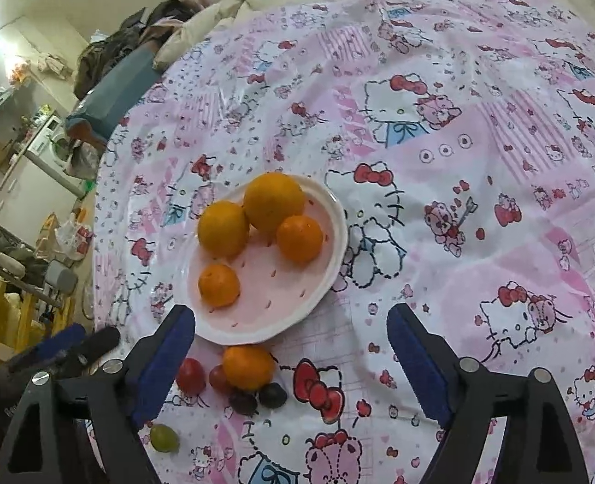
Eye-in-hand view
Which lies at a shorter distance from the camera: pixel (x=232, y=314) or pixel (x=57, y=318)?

pixel (x=232, y=314)

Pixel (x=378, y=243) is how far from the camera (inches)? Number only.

9.4

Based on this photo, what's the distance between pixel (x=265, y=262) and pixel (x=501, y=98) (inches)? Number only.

12.8

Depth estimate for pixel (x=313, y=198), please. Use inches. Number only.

11.7

